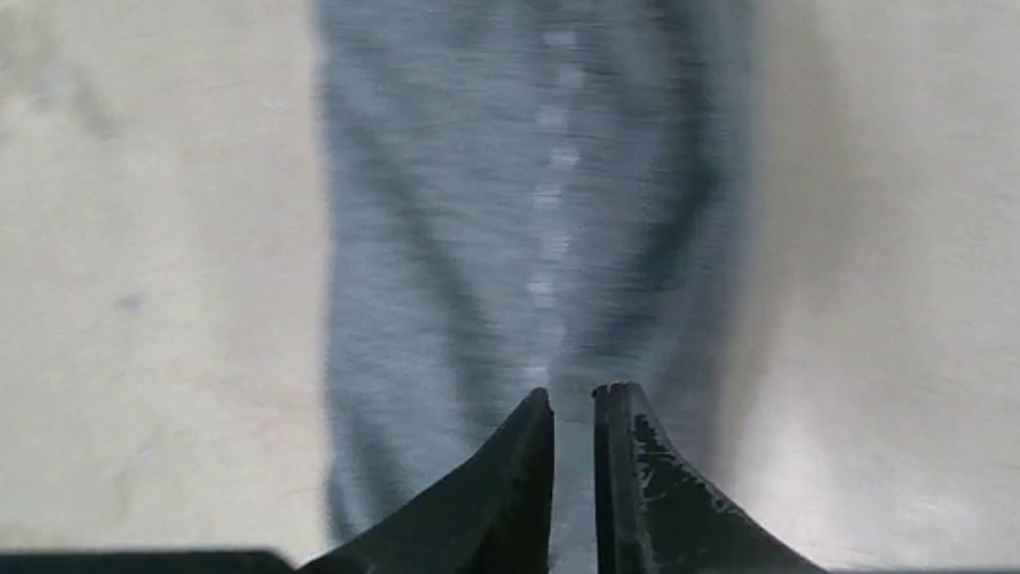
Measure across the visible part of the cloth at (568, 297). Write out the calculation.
Physical size ≈ 11.0 cm
Edges: (331, 305), (731, 292)
Apparent size = √((731 - 331)² + (305 - 292)²) = 400 px
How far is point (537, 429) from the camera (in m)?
0.123
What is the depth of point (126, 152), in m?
0.268
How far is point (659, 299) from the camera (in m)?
0.207
